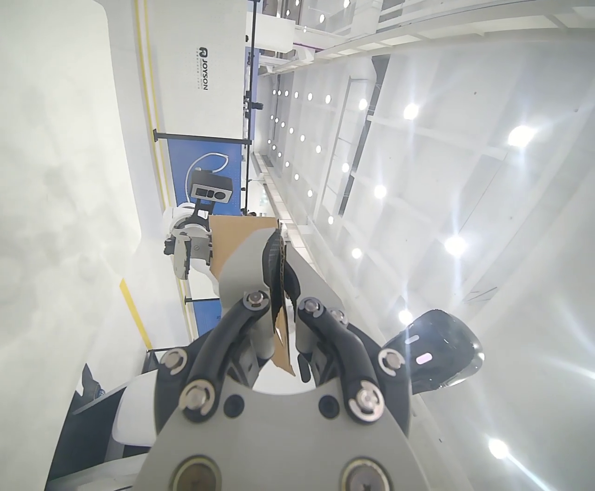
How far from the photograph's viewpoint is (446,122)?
12.547 feet

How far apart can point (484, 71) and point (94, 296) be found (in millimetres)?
5299

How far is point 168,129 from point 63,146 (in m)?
2.87

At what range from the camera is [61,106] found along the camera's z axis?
32.5 centimetres

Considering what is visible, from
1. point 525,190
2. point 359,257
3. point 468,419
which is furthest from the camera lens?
point 359,257

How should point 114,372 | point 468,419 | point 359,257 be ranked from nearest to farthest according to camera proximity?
1. point 114,372
2. point 468,419
3. point 359,257

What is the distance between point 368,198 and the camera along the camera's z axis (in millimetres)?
5745

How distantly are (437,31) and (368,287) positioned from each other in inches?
199.45

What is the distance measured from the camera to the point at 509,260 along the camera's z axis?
3369 mm

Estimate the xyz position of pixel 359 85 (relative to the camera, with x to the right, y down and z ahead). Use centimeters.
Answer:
(196.8, -429.7, 564.8)

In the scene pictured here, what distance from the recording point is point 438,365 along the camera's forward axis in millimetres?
495

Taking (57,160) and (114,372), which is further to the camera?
(114,372)

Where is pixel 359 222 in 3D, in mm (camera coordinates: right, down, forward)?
(2052, -766, 6111)

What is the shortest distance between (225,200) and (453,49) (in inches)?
216.16

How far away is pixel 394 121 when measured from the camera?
15.581ft

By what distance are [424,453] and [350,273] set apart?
4.04 m

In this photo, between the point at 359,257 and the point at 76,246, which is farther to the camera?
the point at 359,257

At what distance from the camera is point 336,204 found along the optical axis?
21.945 ft

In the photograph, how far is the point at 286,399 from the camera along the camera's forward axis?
0.06 metres

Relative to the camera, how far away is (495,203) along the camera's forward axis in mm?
3361

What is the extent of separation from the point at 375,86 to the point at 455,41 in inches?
78.33

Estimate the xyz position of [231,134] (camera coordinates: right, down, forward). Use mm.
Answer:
(-676, -1472, 2797)
